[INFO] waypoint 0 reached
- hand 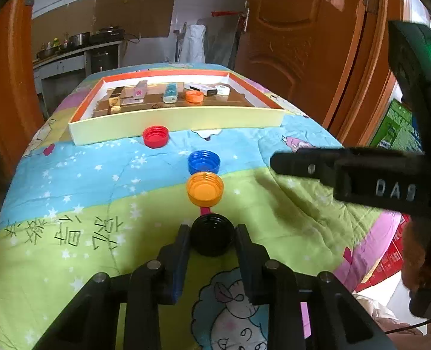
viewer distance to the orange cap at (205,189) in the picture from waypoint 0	14.7 cm
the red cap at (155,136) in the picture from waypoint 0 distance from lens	20.2 cm
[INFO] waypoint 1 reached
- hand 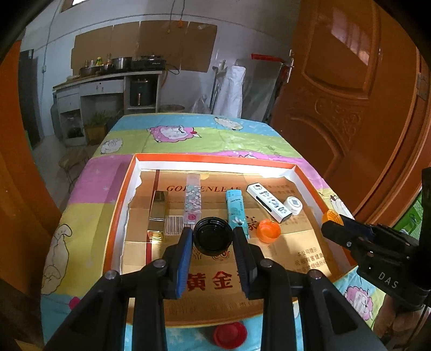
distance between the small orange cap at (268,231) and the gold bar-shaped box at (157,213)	13.4 cm
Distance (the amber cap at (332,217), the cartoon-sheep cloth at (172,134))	36.5 cm
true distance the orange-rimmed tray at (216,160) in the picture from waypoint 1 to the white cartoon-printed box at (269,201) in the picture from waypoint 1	10.8 cm
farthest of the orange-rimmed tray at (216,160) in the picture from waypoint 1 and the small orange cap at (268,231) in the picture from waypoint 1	the orange-rimmed tray
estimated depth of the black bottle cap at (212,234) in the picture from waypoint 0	11.3 cm
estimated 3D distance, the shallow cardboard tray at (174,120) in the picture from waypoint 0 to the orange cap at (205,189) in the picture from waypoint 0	10.6 cm
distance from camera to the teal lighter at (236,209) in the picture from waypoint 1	20.7 cm
